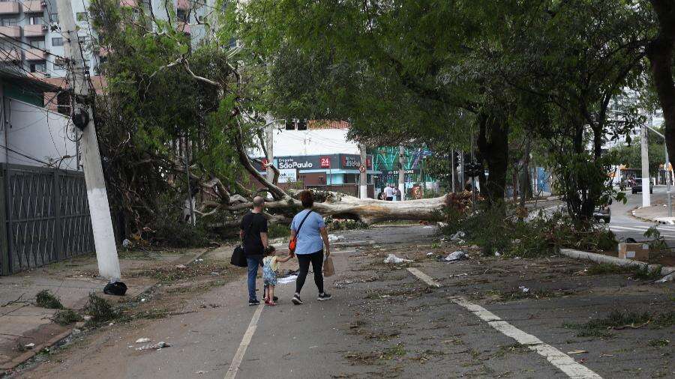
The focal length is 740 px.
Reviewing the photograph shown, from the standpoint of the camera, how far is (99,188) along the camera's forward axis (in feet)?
50.1

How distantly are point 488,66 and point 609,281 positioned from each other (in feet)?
24.3

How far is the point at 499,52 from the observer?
62.1ft

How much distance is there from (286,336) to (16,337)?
12.3 ft

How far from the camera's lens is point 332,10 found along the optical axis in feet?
41.9

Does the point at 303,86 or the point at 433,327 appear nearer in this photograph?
the point at 433,327

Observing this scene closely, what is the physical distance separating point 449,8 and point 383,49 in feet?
15.1

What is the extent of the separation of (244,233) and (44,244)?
322 inches

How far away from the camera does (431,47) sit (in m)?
15.5

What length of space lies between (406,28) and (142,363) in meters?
7.89

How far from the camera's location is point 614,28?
16.2 meters

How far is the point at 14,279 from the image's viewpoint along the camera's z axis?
1548 cm

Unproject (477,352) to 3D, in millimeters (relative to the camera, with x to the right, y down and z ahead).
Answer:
(1424, 1661, 7570)

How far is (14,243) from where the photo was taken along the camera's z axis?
16.3 meters

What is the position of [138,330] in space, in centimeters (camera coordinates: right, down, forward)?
(-290, 206, 1082)

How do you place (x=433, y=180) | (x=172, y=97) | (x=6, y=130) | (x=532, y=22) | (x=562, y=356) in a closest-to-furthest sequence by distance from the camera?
(x=562, y=356)
(x=532, y=22)
(x=6, y=130)
(x=172, y=97)
(x=433, y=180)

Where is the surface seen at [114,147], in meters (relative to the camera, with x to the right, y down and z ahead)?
(-7.27, -1.38, 24.22)

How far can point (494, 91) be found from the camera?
20.2 meters

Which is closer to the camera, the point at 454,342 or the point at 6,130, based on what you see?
the point at 454,342

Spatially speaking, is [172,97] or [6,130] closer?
[6,130]

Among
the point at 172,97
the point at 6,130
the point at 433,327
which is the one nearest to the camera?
the point at 433,327

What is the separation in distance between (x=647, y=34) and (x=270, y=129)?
2859cm

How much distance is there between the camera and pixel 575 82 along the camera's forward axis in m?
17.6
